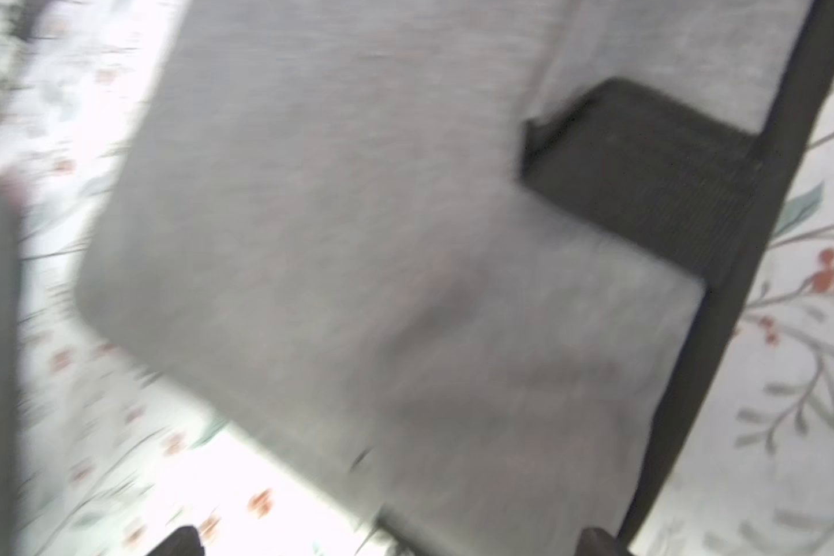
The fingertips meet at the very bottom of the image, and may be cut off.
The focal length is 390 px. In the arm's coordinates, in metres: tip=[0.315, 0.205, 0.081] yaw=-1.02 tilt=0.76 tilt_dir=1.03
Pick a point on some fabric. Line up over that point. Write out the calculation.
Fabric: pixel (378, 301)
Where the gripper would land: (464, 500)
Offset right in the picture ≈ -0.022 m
Offset up in the picture ≈ 0.072 m
Picture right, in the arm's axes = (cos(yaw), sin(yaw)) = (cos(-1.02), sin(-1.02)) = (0.523, -0.852)
Picture up, in the arm's axes = (-sin(yaw), cos(yaw)) = (0.852, 0.523)
Move = offset right · picture right + offset up · picture up = -0.022 · (0.523, -0.852) + 0.072 · (0.852, 0.523) = (0.050, 0.056) m
Target = tip + move = (0.315, 0.205) + (0.050, 0.056) = (0.365, 0.261) m
Distance to move = √(0.050² + 0.056²) = 0.075 m
Already lined up (within 0.02 m)? 0.075 ≥ 0.02, so no
